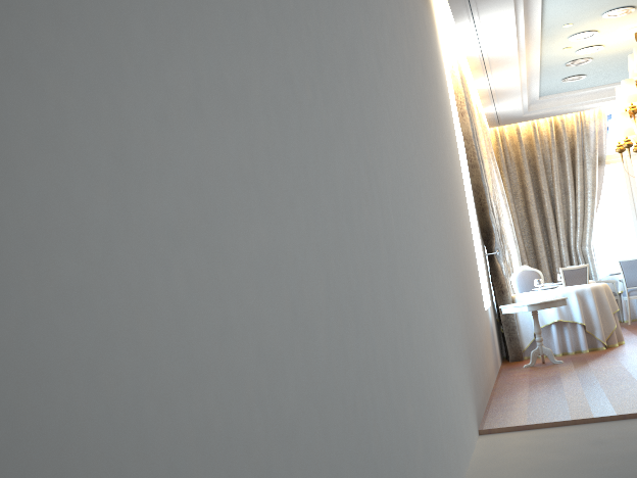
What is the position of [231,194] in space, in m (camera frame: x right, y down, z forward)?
(-0.20, -0.10, 2.03)

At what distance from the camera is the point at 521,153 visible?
17989 millimetres

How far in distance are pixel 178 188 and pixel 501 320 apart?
10797 mm

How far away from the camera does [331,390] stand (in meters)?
2.66

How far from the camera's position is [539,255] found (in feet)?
58.3

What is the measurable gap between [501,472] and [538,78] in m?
10.5

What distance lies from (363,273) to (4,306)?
7.92 feet

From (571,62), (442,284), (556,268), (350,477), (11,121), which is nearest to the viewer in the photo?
(11,121)

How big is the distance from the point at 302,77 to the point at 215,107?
3.20 ft

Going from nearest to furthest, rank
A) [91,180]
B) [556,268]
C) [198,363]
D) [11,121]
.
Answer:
[11,121] < [91,180] < [198,363] < [556,268]

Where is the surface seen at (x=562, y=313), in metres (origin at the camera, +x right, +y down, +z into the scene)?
(3.18, 0.96, 11.85)

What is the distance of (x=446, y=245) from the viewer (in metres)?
7.03

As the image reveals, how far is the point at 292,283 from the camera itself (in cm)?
242

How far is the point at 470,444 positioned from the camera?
6289 millimetres

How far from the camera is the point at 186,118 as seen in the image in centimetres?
182

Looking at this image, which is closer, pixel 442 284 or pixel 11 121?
pixel 11 121

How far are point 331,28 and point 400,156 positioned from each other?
63.9 inches

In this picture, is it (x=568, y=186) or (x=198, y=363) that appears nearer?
(x=198, y=363)

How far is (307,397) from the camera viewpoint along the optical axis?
2.40 m

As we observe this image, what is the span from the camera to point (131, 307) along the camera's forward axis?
57.0 inches

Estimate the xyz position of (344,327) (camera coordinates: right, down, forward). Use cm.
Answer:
(8, 29, 297)

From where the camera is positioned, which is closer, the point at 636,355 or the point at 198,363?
the point at 198,363

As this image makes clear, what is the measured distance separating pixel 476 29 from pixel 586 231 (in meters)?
7.82
